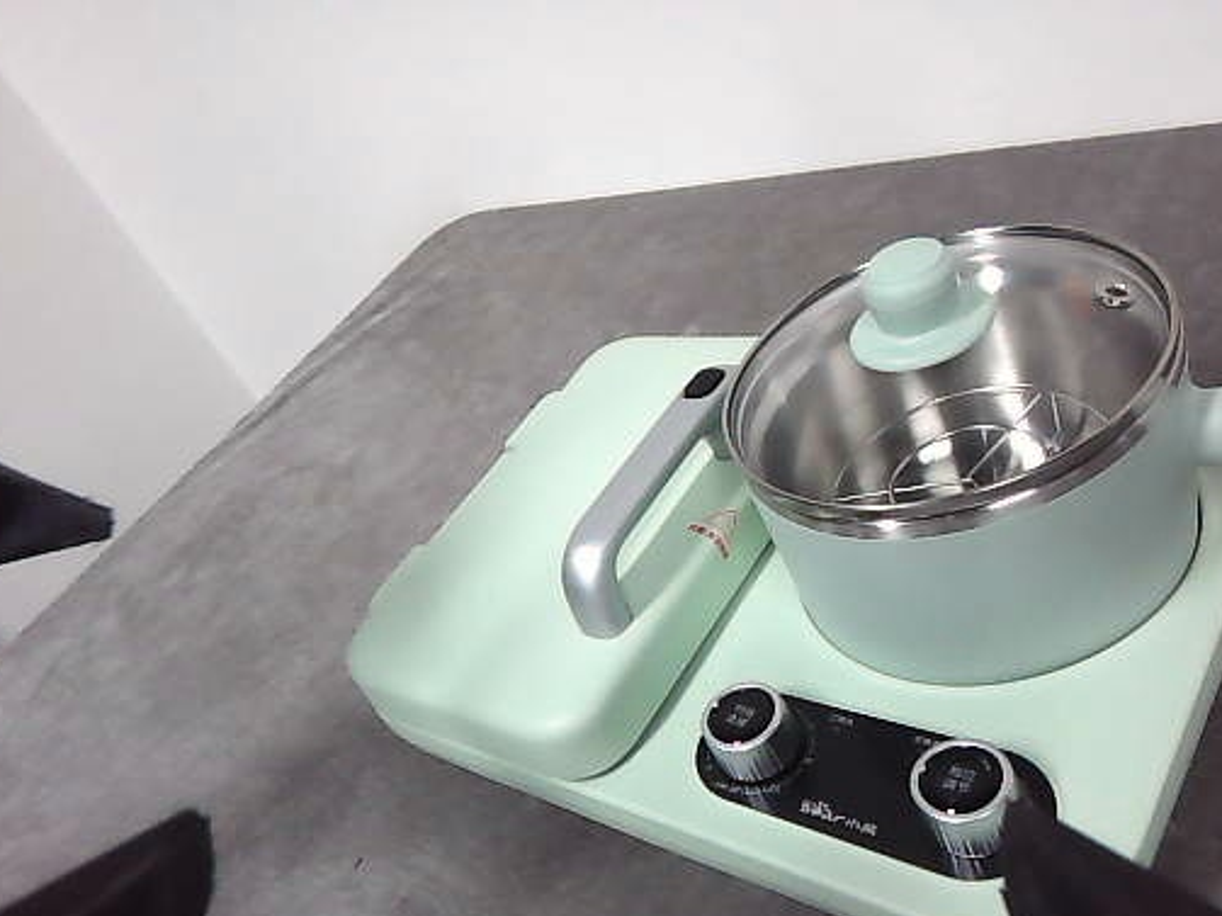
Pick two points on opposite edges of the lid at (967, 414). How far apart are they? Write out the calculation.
Real size ≈ 9.7 cm
Endpoints: (904, 242), (1002, 509)
Apparent size = √((1002 - 904)² + (509 - 242)²) = 284 px
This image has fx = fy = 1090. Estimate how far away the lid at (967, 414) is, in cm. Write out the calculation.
Depth = focal length × real size / apparent size = 1090 × 9.7 / 284 = 37.2 cm
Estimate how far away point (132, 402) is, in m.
1.548
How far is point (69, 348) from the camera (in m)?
1.474
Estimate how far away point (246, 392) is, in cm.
168.4
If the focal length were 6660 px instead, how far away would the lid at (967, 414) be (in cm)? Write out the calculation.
Depth = focal length × real size / apparent size = 6660 × 9.7 / 284 = 227.5 cm
